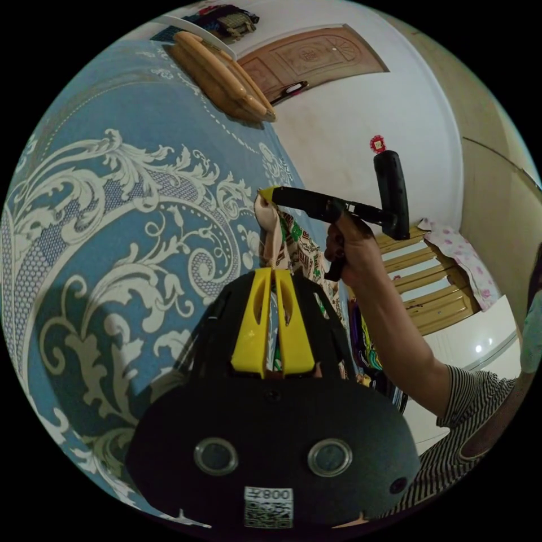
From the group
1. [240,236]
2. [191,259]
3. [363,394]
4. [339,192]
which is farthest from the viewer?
[339,192]

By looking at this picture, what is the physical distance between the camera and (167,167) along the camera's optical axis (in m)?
0.11

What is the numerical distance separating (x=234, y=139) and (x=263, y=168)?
0.325 feet

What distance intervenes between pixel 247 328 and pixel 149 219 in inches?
3.97

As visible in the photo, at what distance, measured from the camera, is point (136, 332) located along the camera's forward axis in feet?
0.22

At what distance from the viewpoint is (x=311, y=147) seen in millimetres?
1500

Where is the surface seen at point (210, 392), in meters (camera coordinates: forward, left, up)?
(0.046, 0.023, -0.043)

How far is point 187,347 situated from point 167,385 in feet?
0.10

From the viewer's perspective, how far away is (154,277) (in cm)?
8.7

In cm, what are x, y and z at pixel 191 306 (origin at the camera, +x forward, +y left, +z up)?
(10.6, 6.0, -2.3)

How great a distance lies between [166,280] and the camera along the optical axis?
3.68 inches

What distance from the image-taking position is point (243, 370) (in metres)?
0.06

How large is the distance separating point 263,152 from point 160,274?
0.43 metres

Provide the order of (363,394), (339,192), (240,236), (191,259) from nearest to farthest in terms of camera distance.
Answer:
(363,394), (191,259), (240,236), (339,192)

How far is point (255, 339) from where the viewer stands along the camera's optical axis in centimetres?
7.2

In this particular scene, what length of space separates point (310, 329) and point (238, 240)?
0.14 metres

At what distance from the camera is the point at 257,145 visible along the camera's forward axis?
33.1cm

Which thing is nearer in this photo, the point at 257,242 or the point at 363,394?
the point at 363,394

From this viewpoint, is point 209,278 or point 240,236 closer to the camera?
point 209,278

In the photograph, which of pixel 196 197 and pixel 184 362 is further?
pixel 196 197

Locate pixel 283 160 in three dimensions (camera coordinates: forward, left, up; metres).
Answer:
(0.510, -0.040, 0.436)

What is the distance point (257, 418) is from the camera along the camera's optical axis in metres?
0.04

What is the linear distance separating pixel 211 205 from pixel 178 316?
11.5 centimetres
